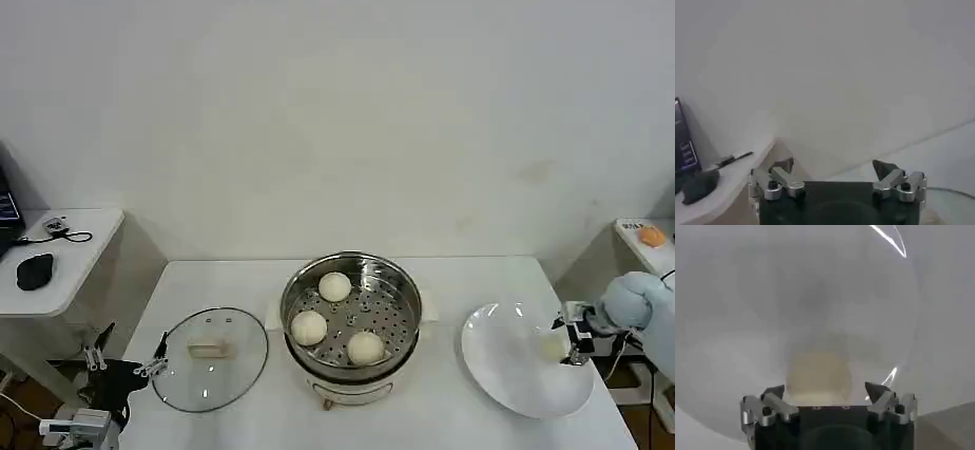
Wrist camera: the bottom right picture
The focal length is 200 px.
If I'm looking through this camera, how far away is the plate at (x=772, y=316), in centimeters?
23.0
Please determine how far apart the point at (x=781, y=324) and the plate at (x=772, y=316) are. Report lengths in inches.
0.5
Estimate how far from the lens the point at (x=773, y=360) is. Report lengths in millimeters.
233
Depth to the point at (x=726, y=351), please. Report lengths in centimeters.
21.5
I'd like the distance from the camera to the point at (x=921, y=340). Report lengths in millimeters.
303
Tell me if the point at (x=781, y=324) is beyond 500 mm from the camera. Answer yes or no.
No
